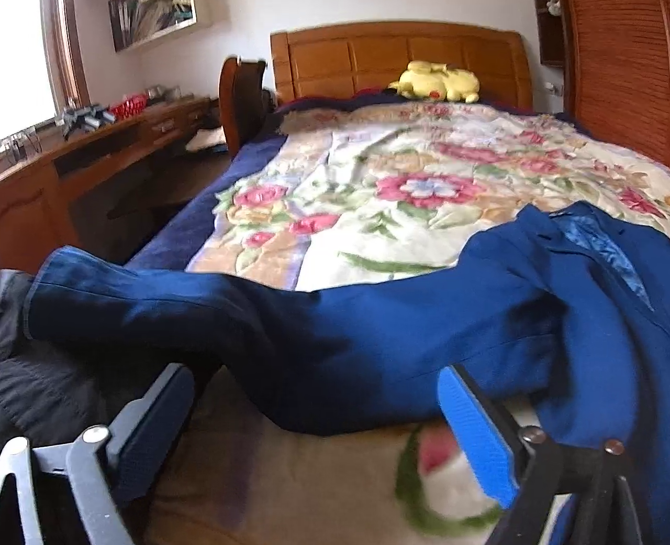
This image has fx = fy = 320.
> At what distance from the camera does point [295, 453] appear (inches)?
7.4 inches
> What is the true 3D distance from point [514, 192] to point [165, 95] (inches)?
75.3 inches
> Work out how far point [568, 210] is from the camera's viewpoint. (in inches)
16.6 inches
